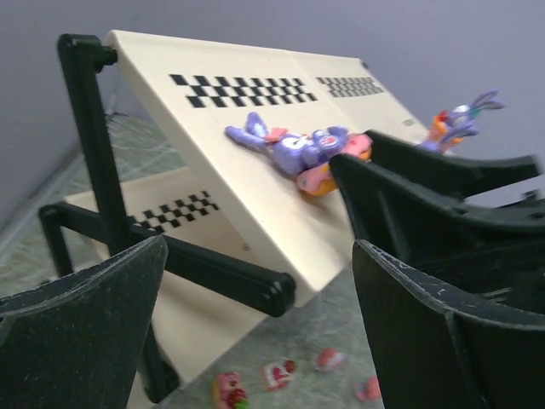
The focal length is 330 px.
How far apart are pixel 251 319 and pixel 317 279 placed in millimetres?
220

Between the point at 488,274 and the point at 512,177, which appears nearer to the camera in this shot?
the point at 488,274

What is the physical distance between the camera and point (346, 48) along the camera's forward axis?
2.210 ft

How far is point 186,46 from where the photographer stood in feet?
0.97

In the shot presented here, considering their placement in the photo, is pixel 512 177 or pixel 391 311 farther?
pixel 512 177

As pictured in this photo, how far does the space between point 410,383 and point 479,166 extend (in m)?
0.20

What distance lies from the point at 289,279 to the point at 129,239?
14.5 cm

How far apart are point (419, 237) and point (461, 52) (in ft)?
2.10

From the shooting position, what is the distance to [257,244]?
215 millimetres

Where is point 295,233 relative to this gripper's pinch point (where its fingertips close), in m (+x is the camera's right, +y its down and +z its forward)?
(0.022, 0.000, 0.074)

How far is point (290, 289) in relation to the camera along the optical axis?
0.652ft

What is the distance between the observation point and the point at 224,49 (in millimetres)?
332

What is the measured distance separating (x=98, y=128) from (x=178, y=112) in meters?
0.06

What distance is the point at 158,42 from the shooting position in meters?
0.28

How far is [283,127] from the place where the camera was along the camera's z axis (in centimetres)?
31.1

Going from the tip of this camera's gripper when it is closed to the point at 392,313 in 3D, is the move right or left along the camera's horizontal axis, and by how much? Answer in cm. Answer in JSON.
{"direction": "right", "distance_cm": 4.2}

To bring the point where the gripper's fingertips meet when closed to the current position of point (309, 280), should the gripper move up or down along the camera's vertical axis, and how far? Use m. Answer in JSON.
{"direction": "down", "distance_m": 0.027}

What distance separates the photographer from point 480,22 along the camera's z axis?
2.041 feet

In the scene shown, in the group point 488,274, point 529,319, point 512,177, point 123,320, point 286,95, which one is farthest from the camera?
point 286,95

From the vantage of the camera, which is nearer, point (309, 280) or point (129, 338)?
point (129, 338)

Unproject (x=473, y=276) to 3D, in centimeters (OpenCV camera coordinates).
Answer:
(10.9, 3.8, 17.9)

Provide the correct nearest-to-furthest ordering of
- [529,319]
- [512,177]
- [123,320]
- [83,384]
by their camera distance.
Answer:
[529,319] < [83,384] < [123,320] < [512,177]

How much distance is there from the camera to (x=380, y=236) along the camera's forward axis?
0.21 metres

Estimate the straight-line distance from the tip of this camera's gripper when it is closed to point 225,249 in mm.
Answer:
308

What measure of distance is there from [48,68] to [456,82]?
76.1cm

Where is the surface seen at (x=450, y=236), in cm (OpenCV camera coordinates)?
(10.0, 1.7, 18.5)

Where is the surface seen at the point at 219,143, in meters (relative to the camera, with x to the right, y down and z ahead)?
(-0.038, -0.045, 0.240)
